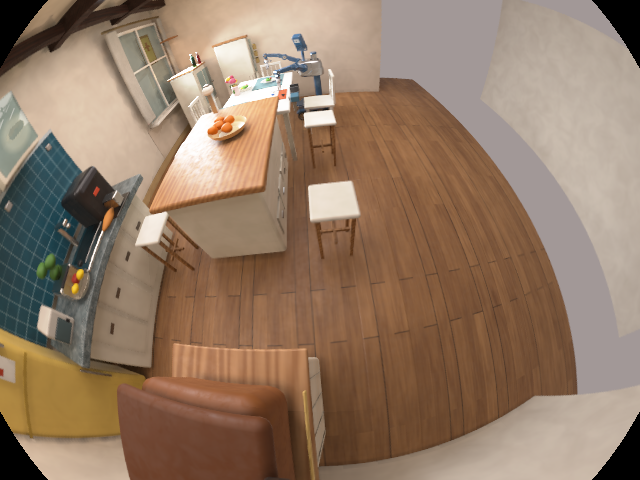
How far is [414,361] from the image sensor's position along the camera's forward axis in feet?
4.732

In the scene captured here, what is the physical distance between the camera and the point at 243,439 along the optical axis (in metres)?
0.285

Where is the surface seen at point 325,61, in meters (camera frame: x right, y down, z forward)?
(0.107, -3.469, 3.262)

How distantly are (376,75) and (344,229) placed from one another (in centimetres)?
384.8

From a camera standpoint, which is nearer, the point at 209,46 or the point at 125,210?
the point at 125,210

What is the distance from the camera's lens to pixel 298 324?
1.696 m

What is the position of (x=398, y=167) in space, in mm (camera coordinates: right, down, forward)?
(988, -912, 2529)

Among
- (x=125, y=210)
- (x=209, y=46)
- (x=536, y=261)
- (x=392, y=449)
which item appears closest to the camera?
(x=392, y=449)

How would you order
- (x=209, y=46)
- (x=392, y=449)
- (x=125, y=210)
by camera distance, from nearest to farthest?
1. (x=392, y=449)
2. (x=125, y=210)
3. (x=209, y=46)

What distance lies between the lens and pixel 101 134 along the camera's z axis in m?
1.591

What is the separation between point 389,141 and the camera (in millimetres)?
2829

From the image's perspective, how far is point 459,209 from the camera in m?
2.136

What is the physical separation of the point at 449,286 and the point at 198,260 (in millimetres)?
2514

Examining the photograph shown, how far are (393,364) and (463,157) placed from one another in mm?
2924

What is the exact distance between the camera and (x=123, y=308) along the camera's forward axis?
1.341 meters

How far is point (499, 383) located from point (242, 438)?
2.154m

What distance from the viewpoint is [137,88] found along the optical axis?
190.3cm

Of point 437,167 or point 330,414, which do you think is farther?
point 437,167

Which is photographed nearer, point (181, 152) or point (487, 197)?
point (181, 152)

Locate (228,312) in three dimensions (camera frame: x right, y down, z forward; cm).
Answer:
(-82.6, 65.5, 178.4)

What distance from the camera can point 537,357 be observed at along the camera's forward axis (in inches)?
46.14

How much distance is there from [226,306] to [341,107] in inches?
144.68

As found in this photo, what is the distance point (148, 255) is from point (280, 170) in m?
1.684
